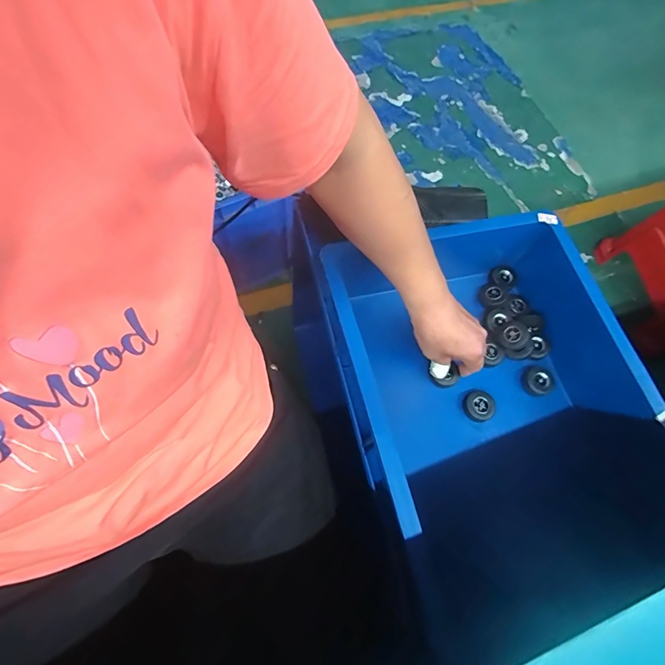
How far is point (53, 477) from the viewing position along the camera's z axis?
0.700 ft

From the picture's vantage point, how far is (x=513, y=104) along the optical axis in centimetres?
156.8

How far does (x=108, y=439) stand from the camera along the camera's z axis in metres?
0.223

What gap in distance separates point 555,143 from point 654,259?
0.619m

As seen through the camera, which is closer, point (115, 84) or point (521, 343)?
point (115, 84)

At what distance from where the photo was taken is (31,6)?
0.121 meters

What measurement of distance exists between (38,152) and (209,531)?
344 millimetres

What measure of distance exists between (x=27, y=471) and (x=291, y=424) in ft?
0.769

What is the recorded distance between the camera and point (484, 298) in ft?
1.848

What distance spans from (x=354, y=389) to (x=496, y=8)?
2203 mm

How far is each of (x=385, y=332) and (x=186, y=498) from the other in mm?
321

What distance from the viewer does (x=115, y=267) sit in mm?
176

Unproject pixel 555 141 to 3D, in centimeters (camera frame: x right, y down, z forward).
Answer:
(80.5, -68.9, 143.7)

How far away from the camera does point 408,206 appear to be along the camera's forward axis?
366 millimetres

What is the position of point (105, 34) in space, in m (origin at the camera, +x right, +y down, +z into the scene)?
(-0.077, -0.101, 0.135)

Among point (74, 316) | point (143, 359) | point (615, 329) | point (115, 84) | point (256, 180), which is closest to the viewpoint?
point (115, 84)

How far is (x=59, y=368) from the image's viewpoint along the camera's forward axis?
182 millimetres

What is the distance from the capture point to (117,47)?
13.8 cm

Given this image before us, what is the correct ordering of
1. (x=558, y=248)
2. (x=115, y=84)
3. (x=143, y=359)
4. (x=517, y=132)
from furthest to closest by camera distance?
(x=517, y=132), (x=558, y=248), (x=143, y=359), (x=115, y=84)

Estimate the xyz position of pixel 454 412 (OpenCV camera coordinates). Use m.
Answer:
(0.157, 0.104, 0.514)

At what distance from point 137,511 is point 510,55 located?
86.27 inches

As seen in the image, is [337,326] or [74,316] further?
[337,326]

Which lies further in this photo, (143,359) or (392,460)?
(392,460)
